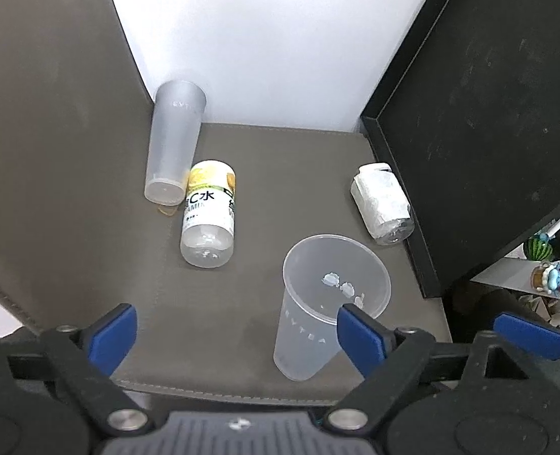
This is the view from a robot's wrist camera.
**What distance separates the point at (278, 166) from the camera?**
22.5 inches.

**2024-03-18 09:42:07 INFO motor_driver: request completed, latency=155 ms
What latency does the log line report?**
The log line reports a latency of 155 ms.

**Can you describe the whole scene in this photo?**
A dark gripper with blue pads reaches over a grey-brown surface bordered by dark side panels and a white area at the back. On the surface are an upright translucent cup with small white pieces inside, another translucent cup lying down, and two small bottles, one with a yellow and white label and one wrapped in white.

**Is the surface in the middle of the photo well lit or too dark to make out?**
Well lit

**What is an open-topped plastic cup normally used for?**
Holding drinks

